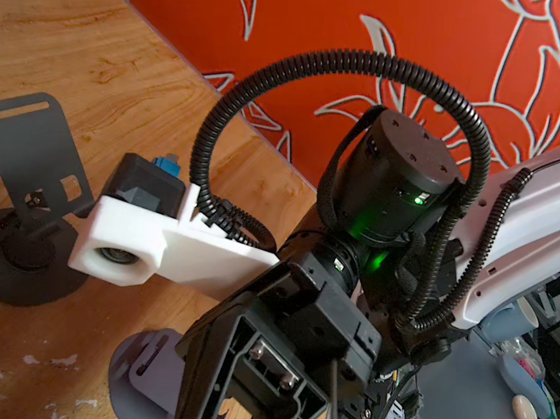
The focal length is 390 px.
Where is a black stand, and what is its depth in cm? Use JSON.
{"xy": [11, 246], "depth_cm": 29.6}
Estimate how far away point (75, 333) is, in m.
0.300
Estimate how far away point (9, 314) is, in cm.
27.7
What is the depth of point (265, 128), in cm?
74.1
